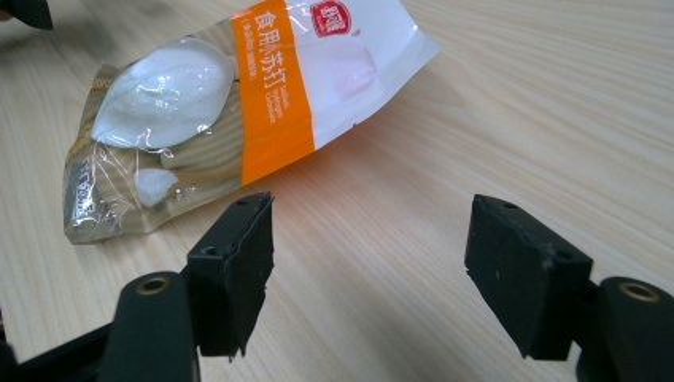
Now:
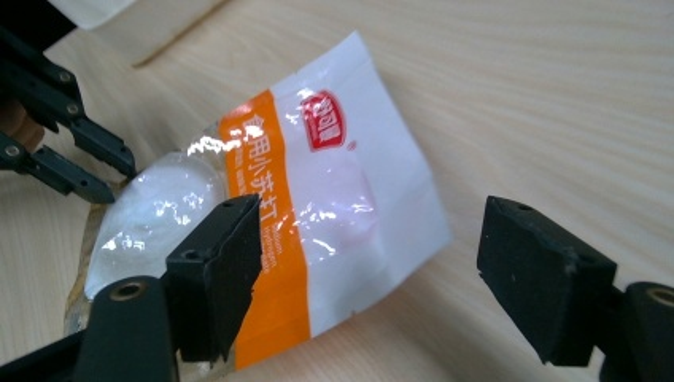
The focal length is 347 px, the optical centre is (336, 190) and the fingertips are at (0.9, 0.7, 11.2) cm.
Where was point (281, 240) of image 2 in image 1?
[288, 98]
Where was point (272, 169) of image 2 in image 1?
[282, 50]
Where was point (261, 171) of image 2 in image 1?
[271, 51]
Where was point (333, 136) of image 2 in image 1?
[339, 27]
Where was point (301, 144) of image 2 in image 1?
[309, 33]
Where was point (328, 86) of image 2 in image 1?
out of view
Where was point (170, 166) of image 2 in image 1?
[180, 49]
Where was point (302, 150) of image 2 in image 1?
[311, 37]
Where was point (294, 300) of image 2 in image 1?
[299, 129]
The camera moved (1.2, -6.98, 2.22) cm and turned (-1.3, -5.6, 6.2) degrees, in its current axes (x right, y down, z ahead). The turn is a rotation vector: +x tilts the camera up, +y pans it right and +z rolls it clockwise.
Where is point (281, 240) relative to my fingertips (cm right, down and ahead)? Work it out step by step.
Match in image 1: (288, 98)
Lens distortion: small
With the camera's turn undone = (288, 98) rotated by (1.3, 5.6, -6.2) degrees = (312, 94)
Shift in y = 94 - 240 = -146 px
Pixels from centre = 94 - 190 = -96 px
Depth = (focal length * move down - pixels from centre * move ahead) / shift = (347 * (-6.98) - (-96) * 2.22) / (-146) = (-2422.06 - (-213.12)) / (-146) = -2208.94 / (-146) = 15.1 cm
Right of the camera = (x - centre x) * depth / focal length = (281 - 336) * 15.1 / 347 = -2.4 cm
Down from the camera = (y - centre y) * depth / focal length = (240 - 190) * 15.1 / 347 = 2.2 cm
Offset = (right, down, depth) - fingertips = (-2.4, 2.2, 15.1) - (0.9, 0.7, 11.2) = (-3.3, 1.5, 3.9) cm
Between the fingers? no
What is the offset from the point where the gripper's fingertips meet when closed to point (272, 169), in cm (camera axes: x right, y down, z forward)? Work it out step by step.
Match in image 1: (282, 50)
Lens distortion: small
With the camera's turn undone = (282, 50) rotated by (1.3, 5.6, -6.2) degrees = (301, 47)
Shift in y = 47 - 169 = -122 px
Pixels from centre = 47 - 190 = -143 px
Depth = (focal length * move down - pixels from centre * move ahead) / shift = (347 * (-6.98) - (-143) * 2.22) / (-122) = (-2422.06 - (-317.46)) / (-122) = -2104.6 / (-122) = 17.3 cm
Right of the camera = (x - centre x) * depth / focal length = (272 - 336) * 17.3 / 347 = -3.2 cm
Down from the camera = (y - centre y) * depth / focal length = (169 - 190) * 17.3 / 347 = -1.0 cm
Offset = (right, down, depth) - fingertips = (-3.2, -1.0, 17.3) - (0.9, 0.7, 11.2) = (-4.1, -1.7, 6.1) cm
Between the fingers? no
